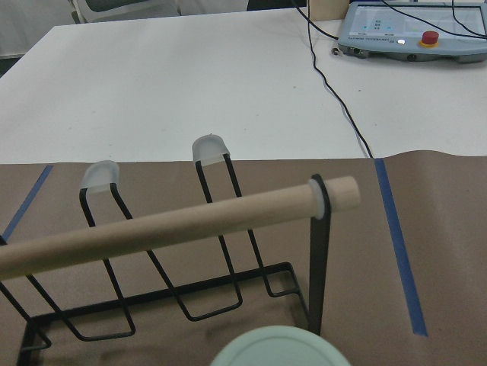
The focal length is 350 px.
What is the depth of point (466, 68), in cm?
67.8
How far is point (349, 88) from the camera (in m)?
0.674
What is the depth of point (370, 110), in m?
0.623
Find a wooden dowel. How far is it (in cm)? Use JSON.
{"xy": [77, 247], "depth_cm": 13.9}
